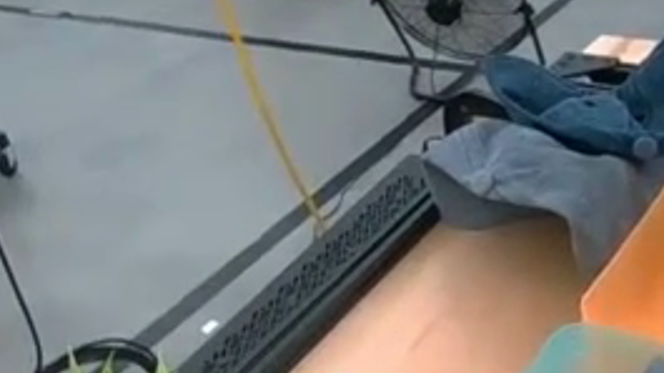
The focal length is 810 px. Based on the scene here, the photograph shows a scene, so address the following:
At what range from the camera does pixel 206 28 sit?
3913 mm

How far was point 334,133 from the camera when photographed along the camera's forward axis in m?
2.81

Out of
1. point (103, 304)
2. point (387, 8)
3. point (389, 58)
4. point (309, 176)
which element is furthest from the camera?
point (389, 58)

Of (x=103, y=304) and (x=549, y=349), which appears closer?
(x=549, y=349)

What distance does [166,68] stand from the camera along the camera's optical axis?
11.823 feet

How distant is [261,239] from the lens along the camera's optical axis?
2.31 m

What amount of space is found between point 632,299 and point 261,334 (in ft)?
0.80

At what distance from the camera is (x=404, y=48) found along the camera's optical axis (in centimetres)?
335.4

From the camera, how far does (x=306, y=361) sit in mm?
539

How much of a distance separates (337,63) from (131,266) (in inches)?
53.71

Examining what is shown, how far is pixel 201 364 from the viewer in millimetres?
540

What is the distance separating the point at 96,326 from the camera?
211.1cm

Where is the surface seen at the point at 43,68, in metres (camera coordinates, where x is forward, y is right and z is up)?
(3.843, -1.225, 0.498)

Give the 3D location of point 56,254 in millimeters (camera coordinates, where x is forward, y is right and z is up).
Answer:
(2458, -769, -201)

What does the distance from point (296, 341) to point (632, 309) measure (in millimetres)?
220

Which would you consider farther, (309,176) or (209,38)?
(209,38)

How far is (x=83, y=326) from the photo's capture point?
6.966ft

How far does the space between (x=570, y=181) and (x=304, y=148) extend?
7.433 feet

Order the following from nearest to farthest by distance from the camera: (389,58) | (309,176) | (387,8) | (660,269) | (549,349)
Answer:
(549,349) < (660,269) < (309,176) < (387,8) < (389,58)

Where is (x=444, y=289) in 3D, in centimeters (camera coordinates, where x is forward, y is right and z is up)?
(57.5, 8.2, -7.4)

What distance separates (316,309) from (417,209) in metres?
0.13

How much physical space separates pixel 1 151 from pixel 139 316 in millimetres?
1166

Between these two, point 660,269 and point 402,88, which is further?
point 402,88
